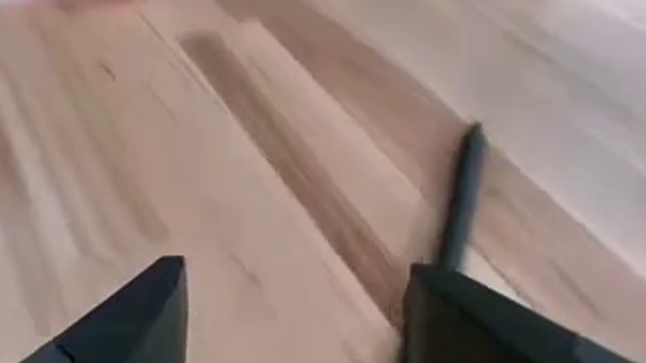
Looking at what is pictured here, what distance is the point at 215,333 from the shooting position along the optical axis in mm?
195

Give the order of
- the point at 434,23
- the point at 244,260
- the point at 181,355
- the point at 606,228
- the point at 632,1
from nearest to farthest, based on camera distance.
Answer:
the point at 181,355, the point at 244,260, the point at 606,228, the point at 434,23, the point at 632,1

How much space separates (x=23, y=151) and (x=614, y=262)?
0.217 meters

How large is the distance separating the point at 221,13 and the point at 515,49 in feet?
0.476

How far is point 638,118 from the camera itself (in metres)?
0.297

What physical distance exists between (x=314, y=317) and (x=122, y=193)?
0.084 m

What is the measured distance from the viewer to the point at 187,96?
0.276 m

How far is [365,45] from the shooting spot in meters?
0.318

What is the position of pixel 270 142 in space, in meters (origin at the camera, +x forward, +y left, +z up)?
(0.260, 0.022, 0.015)

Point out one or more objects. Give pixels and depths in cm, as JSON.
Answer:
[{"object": "pen", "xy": [460, 207], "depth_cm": 24.0}]

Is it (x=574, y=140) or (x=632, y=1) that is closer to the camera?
(x=574, y=140)

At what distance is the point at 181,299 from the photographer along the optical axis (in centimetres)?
9.1

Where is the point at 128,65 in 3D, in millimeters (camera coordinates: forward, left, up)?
(287, 88, 52)

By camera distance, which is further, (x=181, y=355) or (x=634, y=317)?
(x=634, y=317)

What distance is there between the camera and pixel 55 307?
0.637ft

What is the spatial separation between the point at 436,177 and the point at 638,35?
16.4 cm

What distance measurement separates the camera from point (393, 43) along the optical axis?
12.68 inches

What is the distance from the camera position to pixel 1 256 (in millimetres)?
205
